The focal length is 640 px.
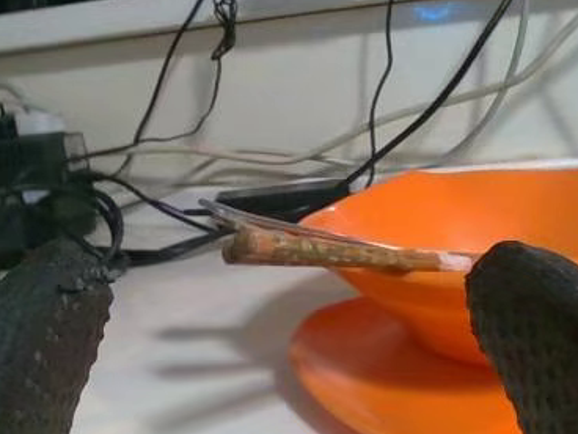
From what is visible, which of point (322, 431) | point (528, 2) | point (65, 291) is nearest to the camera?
point (65, 291)

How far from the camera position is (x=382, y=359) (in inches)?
10.81

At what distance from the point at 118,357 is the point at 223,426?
10.3cm

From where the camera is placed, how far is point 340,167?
65.9 centimetres

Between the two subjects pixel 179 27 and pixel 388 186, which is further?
pixel 179 27

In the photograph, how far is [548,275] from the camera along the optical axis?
86mm

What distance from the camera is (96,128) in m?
0.706

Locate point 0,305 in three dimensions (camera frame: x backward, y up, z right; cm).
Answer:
(-7.3, -1.1, -3.5)

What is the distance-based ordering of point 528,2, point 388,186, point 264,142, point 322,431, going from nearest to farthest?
1. point 322,431
2. point 388,186
3. point 528,2
4. point 264,142

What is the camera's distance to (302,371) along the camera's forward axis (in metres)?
0.248

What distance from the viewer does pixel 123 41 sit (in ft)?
2.230

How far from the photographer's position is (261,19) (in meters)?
0.651

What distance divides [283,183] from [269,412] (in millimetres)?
435

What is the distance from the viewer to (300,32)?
0.653 m

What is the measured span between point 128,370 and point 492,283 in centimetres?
24.8

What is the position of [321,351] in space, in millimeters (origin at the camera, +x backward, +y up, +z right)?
(-273, -58, 14)

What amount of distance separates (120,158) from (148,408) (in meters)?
0.465

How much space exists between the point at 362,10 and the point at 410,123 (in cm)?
12.2

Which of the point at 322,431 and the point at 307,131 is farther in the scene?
the point at 307,131

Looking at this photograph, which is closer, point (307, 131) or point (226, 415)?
point (226, 415)

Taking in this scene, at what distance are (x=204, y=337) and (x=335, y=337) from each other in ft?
0.285

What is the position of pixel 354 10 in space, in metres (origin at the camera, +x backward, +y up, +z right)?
(-0.638, 0.204, 0.064)

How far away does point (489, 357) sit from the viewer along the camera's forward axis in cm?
10.1
